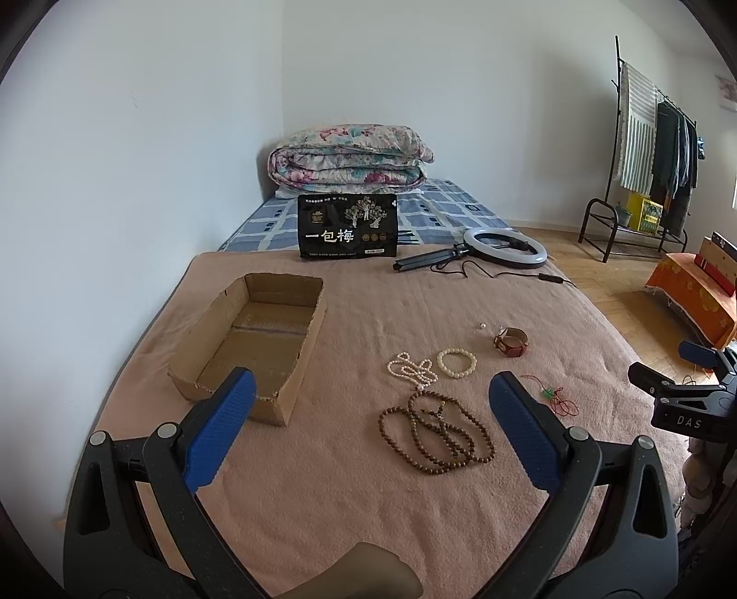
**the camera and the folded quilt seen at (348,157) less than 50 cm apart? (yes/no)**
no

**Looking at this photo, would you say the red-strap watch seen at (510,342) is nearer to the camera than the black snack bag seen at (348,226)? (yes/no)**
yes

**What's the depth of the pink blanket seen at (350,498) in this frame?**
23.9 cm

